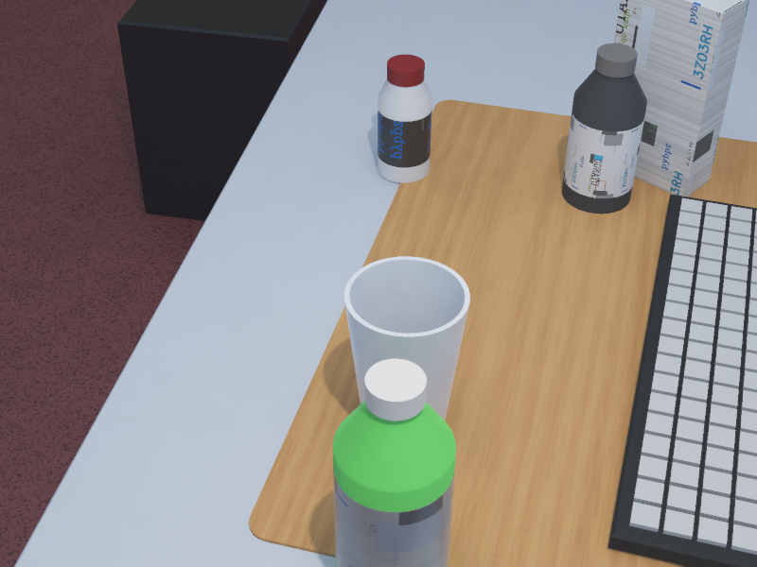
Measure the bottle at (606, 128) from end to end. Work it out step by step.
Real size ≈ 13.6 cm
Edge pixels: (595, 213), (617, 44)
Apparent size = √((617 - 595)² + (213 - 44)²) = 170 px
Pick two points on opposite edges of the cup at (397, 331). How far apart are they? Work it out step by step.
Real size ≈ 6.7 cm
Edge pixels: (348, 322), (460, 344)
Apparent size = √((460 - 348)² + (344 - 322)²) = 114 px
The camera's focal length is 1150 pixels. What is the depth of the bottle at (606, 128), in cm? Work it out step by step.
Distance from the camera = focal length × real size / apparent size = 1150 × 13.6 / 170 = 92.0 cm
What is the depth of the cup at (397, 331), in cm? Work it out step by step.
Distance from the camera = focal length × real size / apparent size = 1150 × 6.7 / 114 = 67.6 cm
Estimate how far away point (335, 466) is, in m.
0.585
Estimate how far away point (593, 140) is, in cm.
88.6
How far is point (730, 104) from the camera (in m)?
1.065
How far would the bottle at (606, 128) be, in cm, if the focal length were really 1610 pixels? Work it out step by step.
Distance from the camera = focal length × real size / apparent size = 1610 × 13.6 / 170 = 128.8 cm
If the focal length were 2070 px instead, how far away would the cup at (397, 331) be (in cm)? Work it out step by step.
Distance from the camera = focal length × real size / apparent size = 2070 × 6.7 / 114 = 121.7 cm
